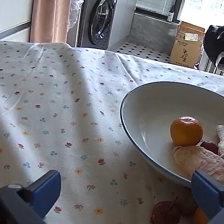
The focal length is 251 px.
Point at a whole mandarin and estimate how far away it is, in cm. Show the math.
Position in the image: (186, 130)
Edge pixels: (169, 133), (202, 129)
Size in the image = √((202 - 169)² + (133 - 129)²) = 33 px
True size ≈ 3.9 cm
Depth = focal length × true size / size in the image = 251 × 3.9 / 33 = 29.7 cm
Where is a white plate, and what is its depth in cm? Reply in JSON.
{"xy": [153, 105], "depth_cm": 33.4}
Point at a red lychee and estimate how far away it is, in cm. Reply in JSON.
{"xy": [165, 213], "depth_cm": 20.3}
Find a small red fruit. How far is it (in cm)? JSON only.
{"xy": [210, 147], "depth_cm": 27.6}
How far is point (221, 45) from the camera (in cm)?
116.0
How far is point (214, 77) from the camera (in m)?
0.535
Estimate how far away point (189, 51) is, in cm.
237.5
